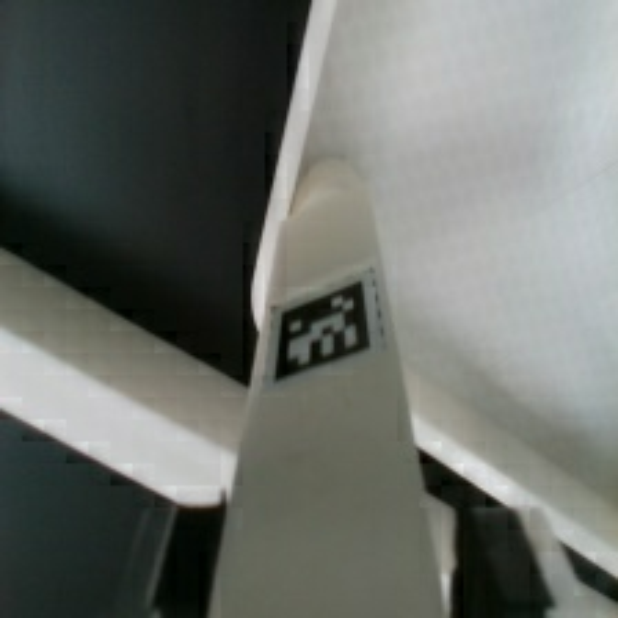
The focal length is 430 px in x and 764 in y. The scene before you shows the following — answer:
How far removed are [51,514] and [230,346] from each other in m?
0.105

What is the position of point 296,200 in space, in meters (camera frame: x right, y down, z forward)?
(-0.006, -0.021, 0.157)

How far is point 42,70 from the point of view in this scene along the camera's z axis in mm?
163

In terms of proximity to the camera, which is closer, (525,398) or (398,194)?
(398,194)

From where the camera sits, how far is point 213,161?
0.558 feet

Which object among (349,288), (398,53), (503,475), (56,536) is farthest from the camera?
(56,536)

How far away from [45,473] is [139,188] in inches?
3.79

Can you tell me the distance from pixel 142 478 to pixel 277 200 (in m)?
0.086

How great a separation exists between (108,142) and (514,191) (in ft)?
0.516

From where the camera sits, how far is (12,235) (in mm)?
178

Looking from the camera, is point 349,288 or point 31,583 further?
point 31,583

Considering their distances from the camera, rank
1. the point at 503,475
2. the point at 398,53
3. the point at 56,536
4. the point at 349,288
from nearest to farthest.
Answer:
the point at 349,288 < the point at 398,53 < the point at 503,475 < the point at 56,536

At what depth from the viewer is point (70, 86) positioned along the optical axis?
164 mm

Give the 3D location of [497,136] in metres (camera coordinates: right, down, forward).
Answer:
(0.070, -0.036, 0.165)

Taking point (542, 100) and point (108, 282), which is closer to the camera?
point (542, 100)

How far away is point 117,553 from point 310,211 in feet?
0.496

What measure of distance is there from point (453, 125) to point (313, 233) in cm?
7.3

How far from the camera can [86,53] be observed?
16.1 centimetres

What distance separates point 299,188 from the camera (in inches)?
6.44

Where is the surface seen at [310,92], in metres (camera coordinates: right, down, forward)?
(-0.001, -0.037, 0.137)

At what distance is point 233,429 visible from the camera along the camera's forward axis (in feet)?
0.581

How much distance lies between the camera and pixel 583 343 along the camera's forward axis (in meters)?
0.185

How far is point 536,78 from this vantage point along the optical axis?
16.0 centimetres
